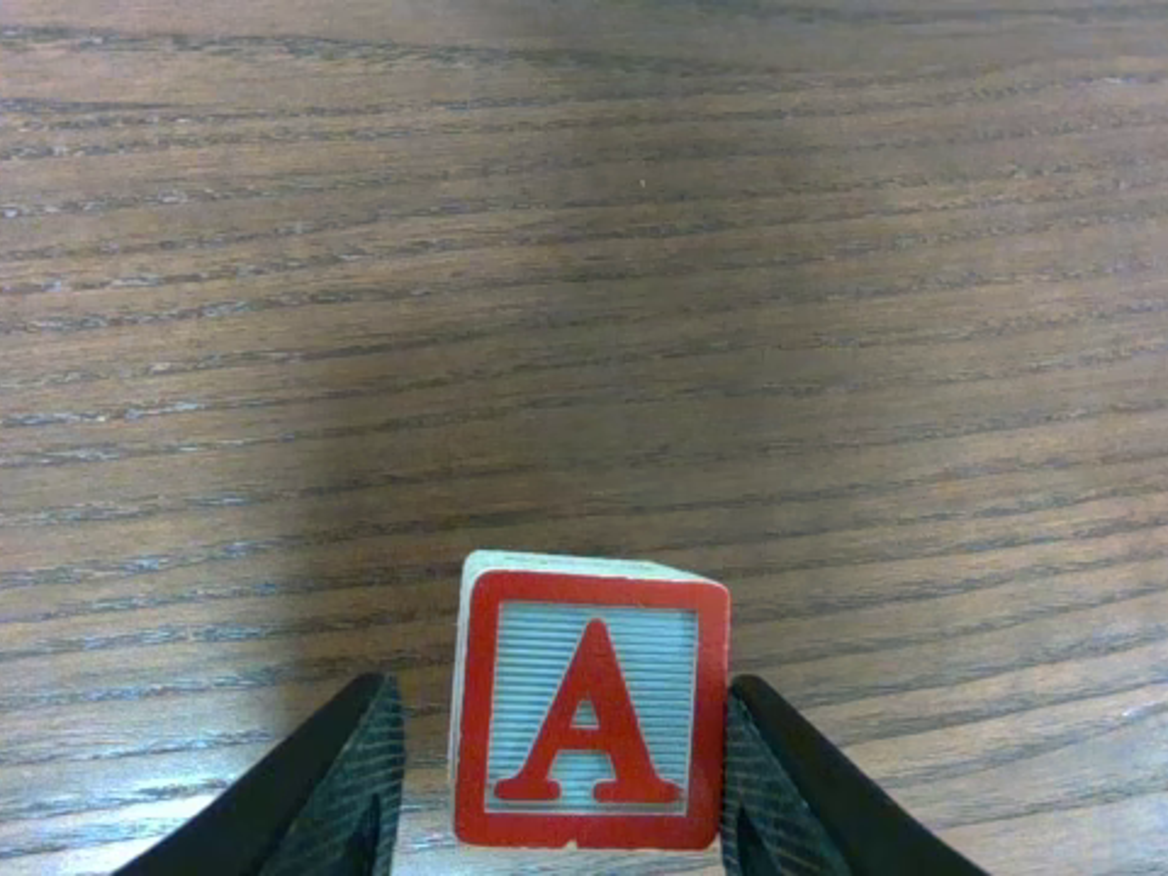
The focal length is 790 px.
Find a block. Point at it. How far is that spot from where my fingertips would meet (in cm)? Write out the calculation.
Where the fingertips would meet: at (545, 718), depth: about 9.5 cm
Block: at (587, 704), depth: about 8.5 cm
Forward = object depth - fingertip depth = 8.5 - 9.5 = -1.0 cm
Right of the fingertips: about 0.5 cm
Down from the fingertips: about -0.5 cm
Total distance = sqrt(forward^2 + right^2 + down^2) = sqrt((-1.0)^2 + 0.5^2 + (-0.5)^2) = 1.2 cm
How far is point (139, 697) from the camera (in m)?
0.108
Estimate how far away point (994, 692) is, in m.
0.125
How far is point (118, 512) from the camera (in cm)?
10.9
